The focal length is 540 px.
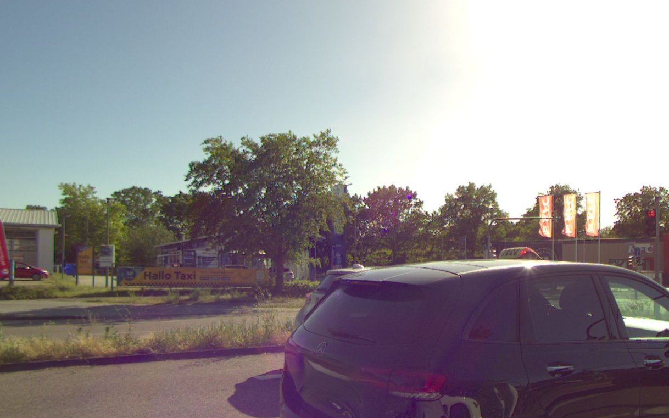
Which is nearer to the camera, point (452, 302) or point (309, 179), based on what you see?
point (452, 302)

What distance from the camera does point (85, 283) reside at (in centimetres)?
2969

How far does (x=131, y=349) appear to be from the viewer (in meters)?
8.10

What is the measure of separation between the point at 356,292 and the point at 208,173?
2397 centimetres

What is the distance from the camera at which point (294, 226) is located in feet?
89.6

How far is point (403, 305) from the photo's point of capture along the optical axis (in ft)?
8.72

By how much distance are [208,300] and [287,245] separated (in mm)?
5774

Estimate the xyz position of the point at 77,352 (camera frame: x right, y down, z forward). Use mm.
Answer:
(-3661, 1980, 7748)

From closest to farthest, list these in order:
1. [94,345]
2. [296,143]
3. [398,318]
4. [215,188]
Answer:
[398,318], [94,345], [215,188], [296,143]

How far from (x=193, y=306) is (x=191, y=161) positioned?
820 centimetres

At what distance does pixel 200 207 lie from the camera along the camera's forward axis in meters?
25.9

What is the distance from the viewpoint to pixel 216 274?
3150cm

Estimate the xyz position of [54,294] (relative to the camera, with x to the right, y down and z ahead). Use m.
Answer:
(-13.20, 3.93, 25.95)

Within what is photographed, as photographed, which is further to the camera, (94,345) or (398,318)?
(94,345)

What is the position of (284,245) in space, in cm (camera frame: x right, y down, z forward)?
(-263, 183, 2845)

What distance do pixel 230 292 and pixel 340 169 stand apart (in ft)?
27.8

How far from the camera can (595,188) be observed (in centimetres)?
5008

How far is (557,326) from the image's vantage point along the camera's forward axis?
3.10 metres

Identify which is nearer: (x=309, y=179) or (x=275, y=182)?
(x=309, y=179)

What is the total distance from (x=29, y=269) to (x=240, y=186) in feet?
88.3

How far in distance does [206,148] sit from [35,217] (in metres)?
33.2

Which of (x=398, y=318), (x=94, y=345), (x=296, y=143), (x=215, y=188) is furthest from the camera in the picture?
(x=296, y=143)

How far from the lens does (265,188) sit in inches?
1080
